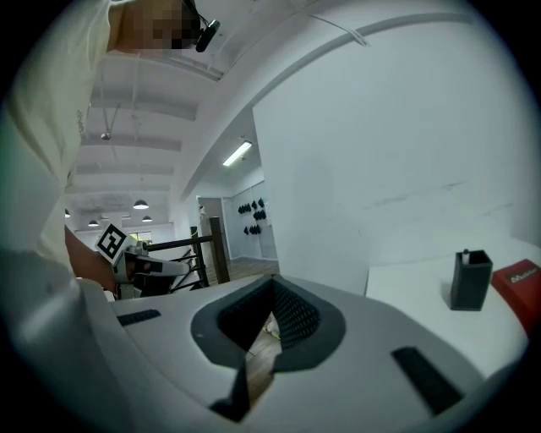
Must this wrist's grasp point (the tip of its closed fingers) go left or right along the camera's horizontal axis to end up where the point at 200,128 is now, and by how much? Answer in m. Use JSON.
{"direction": "left", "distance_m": 1.208}

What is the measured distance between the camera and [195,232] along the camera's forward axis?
260.5cm

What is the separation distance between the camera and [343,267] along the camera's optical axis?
1.912 ft

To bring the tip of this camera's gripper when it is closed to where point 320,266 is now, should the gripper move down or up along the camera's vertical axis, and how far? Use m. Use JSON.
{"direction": "down", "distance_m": 0.241}

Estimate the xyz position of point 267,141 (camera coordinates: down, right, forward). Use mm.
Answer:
(-547, -36, 878)

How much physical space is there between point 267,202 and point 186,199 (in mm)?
2340

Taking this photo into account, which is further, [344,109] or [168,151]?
[168,151]

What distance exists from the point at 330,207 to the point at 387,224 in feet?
0.930

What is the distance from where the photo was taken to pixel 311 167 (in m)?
0.675

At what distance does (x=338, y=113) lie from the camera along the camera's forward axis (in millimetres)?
534

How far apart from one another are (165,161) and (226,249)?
376.0 centimetres

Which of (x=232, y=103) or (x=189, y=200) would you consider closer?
(x=232, y=103)

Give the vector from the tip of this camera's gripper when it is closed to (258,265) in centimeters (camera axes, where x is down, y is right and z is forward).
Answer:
(127.8, -36.5, 313.4)

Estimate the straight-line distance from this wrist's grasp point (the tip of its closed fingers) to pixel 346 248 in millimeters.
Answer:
610

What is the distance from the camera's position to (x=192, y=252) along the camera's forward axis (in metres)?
2.689

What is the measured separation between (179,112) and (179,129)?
2.688 feet

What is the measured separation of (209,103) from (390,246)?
8.964 feet

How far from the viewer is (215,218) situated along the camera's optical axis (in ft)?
5.714

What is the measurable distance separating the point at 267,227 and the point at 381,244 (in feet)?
10.091

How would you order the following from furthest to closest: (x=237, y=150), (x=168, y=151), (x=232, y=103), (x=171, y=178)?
(x=171, y=178) → (x=168, y=151) → (x=237, y=150) → (x=232, y=103)

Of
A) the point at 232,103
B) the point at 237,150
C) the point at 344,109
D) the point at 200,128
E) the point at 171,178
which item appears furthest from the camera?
the point at 171,178

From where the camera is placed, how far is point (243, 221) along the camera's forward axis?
13.802ft

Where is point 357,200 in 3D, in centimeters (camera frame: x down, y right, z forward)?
(-6.6, 39.7, 53.3)

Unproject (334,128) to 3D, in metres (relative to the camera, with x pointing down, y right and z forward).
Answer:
(-0.456, 0.329, 0.565)

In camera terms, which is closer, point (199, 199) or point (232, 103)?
point (232, 103)

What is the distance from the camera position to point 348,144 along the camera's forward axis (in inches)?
20.83

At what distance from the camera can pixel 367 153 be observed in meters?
0.478
